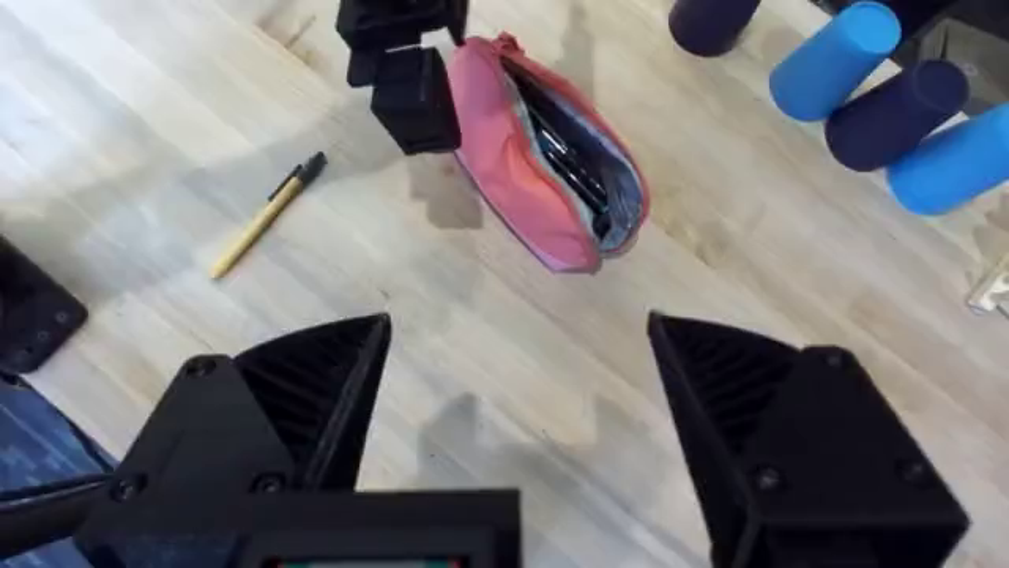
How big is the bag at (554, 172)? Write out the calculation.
Real span ~ 22.2 cm
Opposite edges: (458, 49), (617, 253)
Span in the image = sqrt((617 - 458)**2 + (253 - 49)**2) = 259 px
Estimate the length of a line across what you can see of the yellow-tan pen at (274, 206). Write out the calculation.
Real span ~ 14.4 cm
Opposite edges: (211, 274), (323, 154)
Span in the image = sqrt((323 - 211)**2 + (274 - 154)**2) = 164 px
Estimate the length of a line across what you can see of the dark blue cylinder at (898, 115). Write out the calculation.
Real span ~ 6.4 cm
Opposite edges: (881, 85), (916, 145)
Span in the image = sqrt((916 - 881)**2 + (145 - 85)**2) = 69 px
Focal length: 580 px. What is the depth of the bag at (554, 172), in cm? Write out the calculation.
Depth = focal length * real span / span in the image = 580 * 22.2 / 259 = 49.7 cm
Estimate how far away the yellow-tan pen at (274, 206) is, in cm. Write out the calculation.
Depth = focal length * real span / span in the image = 580 * 14.4 / 164 = 50.9 cm
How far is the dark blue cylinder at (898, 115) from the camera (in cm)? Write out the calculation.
Depth = focal length * real span / span in the image = 580 * 6.4 / 69 = 53.8 cm
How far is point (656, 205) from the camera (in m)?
0.554
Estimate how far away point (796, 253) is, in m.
0.557
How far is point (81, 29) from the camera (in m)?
0.540
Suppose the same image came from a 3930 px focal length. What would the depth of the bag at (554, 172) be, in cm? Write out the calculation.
Depth = focal length * real span / span in the image = 3930 * 22.2 / 259 = 336.9 cm
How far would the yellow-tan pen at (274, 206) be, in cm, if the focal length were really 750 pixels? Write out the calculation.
Depth = focal length * real span / span in the image = 750 * 14.4 / 164 = 65.9 cm
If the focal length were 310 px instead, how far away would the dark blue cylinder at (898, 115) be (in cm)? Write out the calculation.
Depth = focal length * real span / span in the image = 310 * 6.4 / 69 = 28.8 cm
